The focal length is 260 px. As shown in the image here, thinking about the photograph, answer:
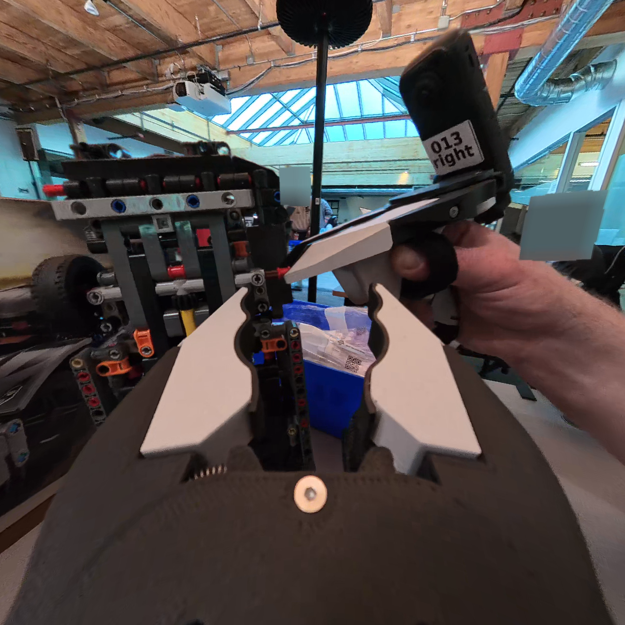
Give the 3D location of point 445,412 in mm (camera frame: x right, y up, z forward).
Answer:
(35, -26, 68)

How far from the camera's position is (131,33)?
358.6cm

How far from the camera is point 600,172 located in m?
2.895

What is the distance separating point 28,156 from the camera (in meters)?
3.034

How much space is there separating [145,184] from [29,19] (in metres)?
6.170

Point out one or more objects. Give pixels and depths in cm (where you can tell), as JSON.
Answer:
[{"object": "black pole", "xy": [319, 169]}, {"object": "grey connector", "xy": [257, 279], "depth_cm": 14.1}, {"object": "pin", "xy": [280, 272], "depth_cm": 15.0}, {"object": "blue bin", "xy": [331, 389], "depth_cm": 29.8}]

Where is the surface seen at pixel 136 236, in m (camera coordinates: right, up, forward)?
(-0.082, 0.036, 0.122)

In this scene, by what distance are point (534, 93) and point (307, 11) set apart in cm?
368.1

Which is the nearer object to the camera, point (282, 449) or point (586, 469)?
point (282, 449)

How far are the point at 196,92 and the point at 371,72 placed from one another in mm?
2322

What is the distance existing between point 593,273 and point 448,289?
1.857m

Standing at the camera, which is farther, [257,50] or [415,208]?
[257,50]

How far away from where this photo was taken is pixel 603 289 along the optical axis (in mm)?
1457

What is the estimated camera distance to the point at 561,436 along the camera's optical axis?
0.345 metres

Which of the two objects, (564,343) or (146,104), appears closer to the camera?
(564,343)

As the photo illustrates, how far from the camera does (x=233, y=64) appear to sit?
12.355ft

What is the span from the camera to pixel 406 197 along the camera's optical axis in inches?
7.42

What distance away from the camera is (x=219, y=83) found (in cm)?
371.9
